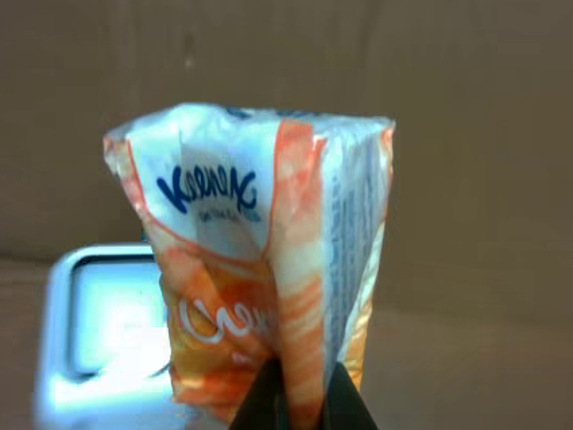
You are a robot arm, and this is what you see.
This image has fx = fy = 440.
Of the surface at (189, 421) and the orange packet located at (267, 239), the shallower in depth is the orange packet located at (267, 239).
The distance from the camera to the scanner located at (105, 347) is 11.3 inches.
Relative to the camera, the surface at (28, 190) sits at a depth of 13.9 inches.
